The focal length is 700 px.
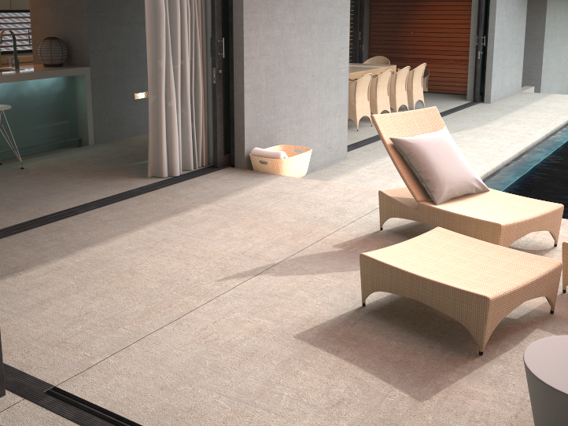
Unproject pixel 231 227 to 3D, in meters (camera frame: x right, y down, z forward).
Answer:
(-0.38, 0.10, 5.11)

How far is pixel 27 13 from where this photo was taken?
33.1 feet

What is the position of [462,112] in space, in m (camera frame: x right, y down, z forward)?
(3.24, -1.83, 12.56)

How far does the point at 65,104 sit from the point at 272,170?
269 cm

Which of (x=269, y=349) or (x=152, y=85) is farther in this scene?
(x=152, y=85)

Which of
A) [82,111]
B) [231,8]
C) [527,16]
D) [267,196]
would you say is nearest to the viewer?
[267,196]

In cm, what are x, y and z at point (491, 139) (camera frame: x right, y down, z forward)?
(297, -106, 1001)

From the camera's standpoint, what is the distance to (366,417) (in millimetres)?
2827

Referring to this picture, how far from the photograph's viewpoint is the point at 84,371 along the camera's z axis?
3.14 m

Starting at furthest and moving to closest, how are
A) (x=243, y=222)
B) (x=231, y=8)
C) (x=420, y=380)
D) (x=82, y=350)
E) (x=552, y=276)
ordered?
(x=231, y=8) > (x=243, y=222) > (x=552, y=276) > (x=82, y=350) > (x=420, y=380)

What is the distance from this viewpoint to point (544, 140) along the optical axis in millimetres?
9985

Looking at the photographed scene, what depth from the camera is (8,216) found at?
5.27m

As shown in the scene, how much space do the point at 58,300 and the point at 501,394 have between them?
232 centimetres

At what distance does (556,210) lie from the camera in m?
4.60

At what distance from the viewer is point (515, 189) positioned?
7391 millimetres

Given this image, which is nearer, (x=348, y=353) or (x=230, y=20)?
(x=348, y=353)

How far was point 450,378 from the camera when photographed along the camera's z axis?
3.12 metres

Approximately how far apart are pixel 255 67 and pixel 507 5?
347 inches

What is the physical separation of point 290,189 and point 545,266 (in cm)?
287

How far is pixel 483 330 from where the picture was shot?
3267 millimetres

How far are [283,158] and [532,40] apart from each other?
1235cm

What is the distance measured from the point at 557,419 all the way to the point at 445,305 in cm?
109
